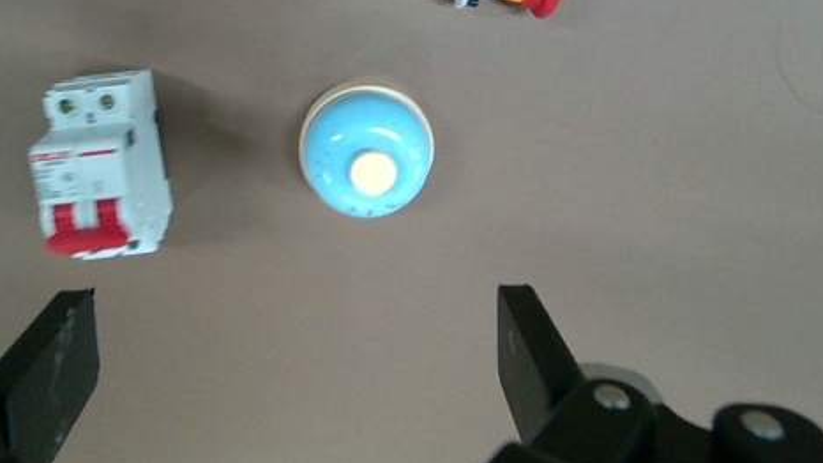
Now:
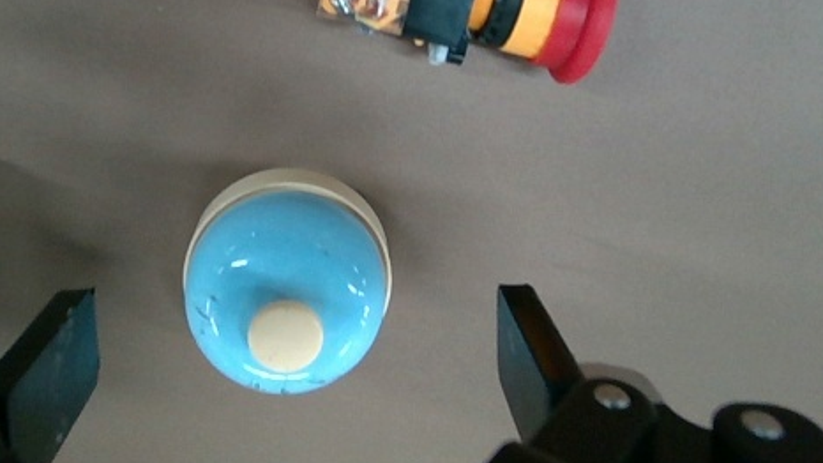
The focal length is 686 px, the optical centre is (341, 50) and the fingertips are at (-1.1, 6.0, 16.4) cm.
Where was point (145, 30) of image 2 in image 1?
out of view
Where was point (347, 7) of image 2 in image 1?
out of view
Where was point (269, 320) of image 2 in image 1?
[362, 164]
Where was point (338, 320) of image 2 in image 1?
[403, 166]
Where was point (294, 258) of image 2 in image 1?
[375, 129]
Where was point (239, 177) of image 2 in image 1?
[332, 86]
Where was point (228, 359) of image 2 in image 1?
[334, 192]
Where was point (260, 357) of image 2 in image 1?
[358, 186]
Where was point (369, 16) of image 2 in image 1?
out of view
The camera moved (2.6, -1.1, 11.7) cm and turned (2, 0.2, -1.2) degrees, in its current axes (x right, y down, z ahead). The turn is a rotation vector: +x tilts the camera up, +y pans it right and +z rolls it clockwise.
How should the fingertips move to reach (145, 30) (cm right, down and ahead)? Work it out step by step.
Same point in image 1: out of view, so can't triangulate
Depth by eye ≈ 20.7 cm
Right of the camera = (x - centre x) * depth / focal length = (145 - 341) * 20.7 / 686 = -5.9 cm
Down from the camera = (y - centre y) * depth / focal length = (30 - 50) * 20.7 / 686 = -0.6 cm
From the fingertips = (right, down, depth) - fingertips = (-5.9, -0.6, 20.7) - (-1.1, 6.0, 16.4) = (-4.8, -6.6, 4.3) cm
Between the fingers? no
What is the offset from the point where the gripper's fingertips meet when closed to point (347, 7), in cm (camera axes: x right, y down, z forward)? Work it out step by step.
Same point in image 1: out of view, so can't triangulate
Depth by eye ≈ 18.3 cm
Right of the camera = (x - centre x) * depth / focal length = (347 - 341) * 18.3 / 686 = 0.2 cm
Down from the camera = (y - centre y) * depth / focal length = (7 - 50) * 18.3 / 686 = -1.1 cm
From the fingertips = (right, down, depth) - fingertips = (0.2, -1.1, 18.3) - (-1.1, 6.0, 16.4) = (1.3, -7.1, 1.9) cm
Between the fingers? no
